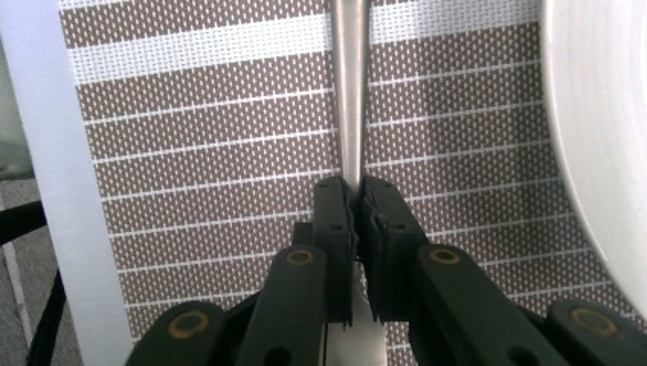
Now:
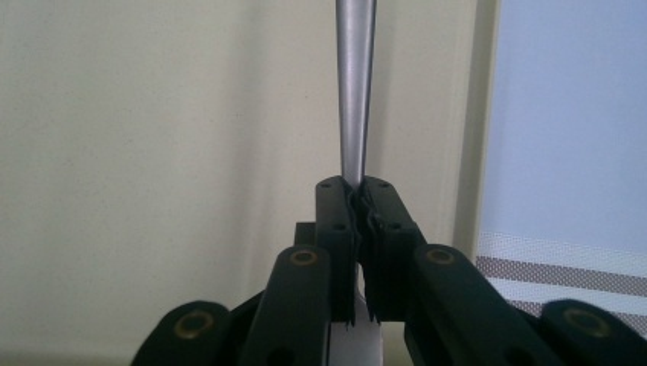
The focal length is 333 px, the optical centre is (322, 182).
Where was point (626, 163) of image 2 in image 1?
out of view
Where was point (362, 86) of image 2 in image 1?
moved
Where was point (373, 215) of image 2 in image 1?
on the gripper
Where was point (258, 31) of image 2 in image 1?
out of view
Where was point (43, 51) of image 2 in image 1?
out of view
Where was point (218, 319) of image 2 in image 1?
on the gripper
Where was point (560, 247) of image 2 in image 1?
out of view
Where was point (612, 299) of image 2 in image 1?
out of view
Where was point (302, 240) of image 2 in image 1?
on the gripper
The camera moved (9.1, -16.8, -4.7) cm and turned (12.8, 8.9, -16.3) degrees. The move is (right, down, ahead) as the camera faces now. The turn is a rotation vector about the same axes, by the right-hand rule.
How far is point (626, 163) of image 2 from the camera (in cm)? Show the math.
In image 1: out of view, so can't triangulate
Depth by eye ≈ 20.8 cm
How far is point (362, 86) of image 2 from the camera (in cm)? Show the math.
In image 1: it moved, so can't triangulate
Depth by eye ≈ 8.3 cm
